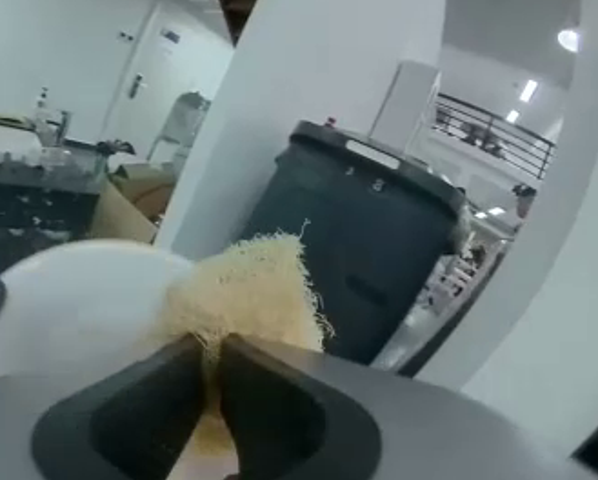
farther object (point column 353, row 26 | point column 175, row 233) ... point column 353, row 26
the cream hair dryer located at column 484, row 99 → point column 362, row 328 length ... no cream hair dryer in this image
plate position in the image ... column 69, row 306
